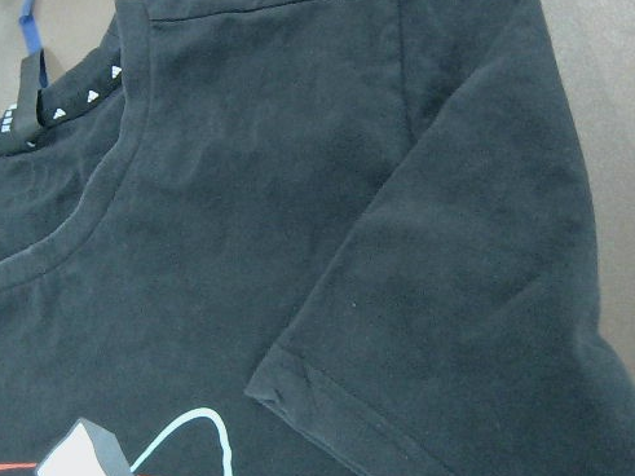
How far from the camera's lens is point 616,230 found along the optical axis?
0.21 metres

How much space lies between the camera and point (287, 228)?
0.848ft

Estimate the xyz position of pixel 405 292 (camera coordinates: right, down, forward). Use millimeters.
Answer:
(33, 20, 223)

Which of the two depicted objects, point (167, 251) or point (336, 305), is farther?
point (167, 251)

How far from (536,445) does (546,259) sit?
0.196 ft

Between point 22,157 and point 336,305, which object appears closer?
point 336,305

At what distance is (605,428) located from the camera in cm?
18.1

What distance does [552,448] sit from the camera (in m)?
0.19

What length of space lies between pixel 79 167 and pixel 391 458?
20.7 cm

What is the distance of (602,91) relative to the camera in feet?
0.73

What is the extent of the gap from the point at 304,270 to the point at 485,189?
0.08m

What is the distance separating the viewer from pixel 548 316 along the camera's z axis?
0.20 metres

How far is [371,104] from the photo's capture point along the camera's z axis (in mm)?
247

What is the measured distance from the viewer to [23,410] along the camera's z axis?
302 millimetres

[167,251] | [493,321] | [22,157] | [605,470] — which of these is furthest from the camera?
[22,157]

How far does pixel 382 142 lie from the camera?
0.24 metres

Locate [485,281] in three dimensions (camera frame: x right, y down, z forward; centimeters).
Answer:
(5.8, 1.5, 20.7)

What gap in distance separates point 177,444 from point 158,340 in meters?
0.05

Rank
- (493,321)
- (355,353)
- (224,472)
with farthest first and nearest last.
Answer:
(224,472) > (355,353) > (493,321)

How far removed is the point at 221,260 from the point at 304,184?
0.170ft

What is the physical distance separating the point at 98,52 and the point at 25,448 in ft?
0.67

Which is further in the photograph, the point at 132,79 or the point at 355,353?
the point at 132,79

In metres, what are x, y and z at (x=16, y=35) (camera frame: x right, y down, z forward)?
(-0.171, -0.115, 0.335)
